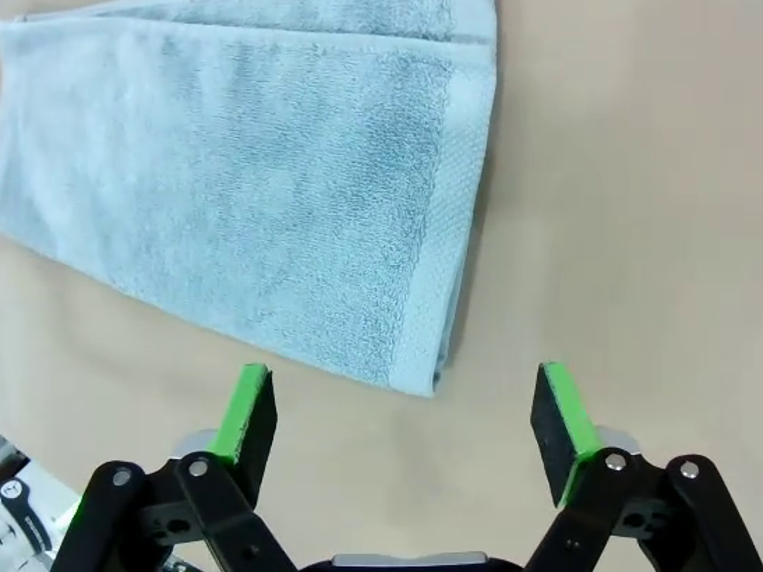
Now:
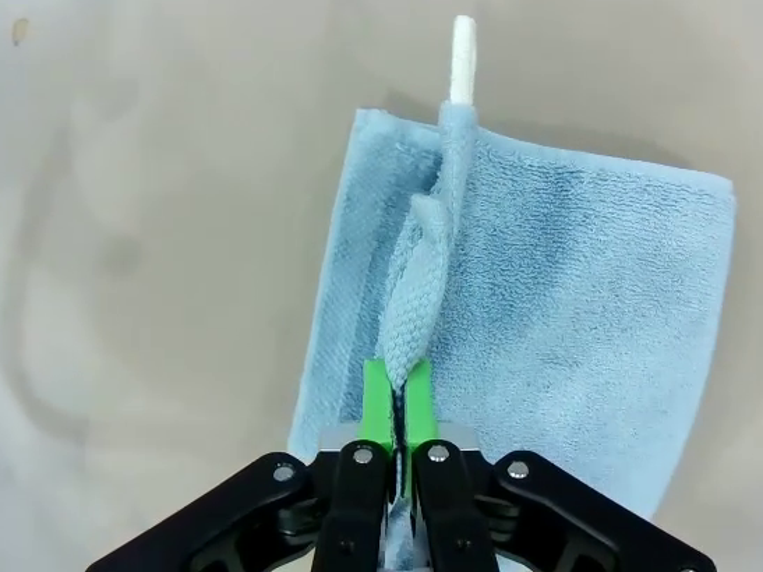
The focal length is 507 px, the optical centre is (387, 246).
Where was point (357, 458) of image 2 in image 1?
on the gripper
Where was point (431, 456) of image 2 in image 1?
on the gripper
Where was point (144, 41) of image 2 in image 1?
out of view
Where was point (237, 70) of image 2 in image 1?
[15, 7]
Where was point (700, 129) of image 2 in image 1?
out of view
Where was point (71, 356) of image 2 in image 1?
out of view
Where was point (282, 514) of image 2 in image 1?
on the gripper
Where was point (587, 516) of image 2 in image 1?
on the gripper
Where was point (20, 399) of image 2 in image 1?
out of view
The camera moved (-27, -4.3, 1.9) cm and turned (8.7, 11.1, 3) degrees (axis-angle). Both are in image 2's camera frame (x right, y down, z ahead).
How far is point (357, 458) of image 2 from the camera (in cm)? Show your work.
Same point in image 1: it moves with the camera, so can't triangulate
Depth ≈ 10.0 cm
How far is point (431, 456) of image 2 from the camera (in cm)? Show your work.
Same point in image 1: it moves with the camera, so can't triangulate
Depth ≈ 10.1 cm
